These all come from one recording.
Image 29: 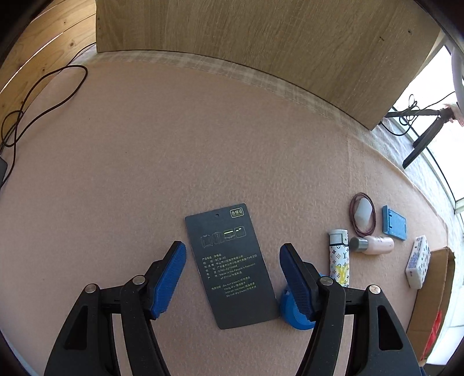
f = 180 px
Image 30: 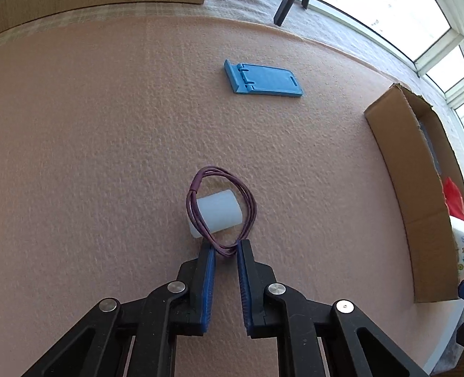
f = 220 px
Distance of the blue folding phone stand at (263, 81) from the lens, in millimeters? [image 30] 185 mm
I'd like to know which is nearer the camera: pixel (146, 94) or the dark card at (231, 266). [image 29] The dark card at (231, 266)
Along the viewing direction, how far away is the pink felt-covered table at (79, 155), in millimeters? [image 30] 116 mm
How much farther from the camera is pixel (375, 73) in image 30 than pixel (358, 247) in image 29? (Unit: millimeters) 194 mm
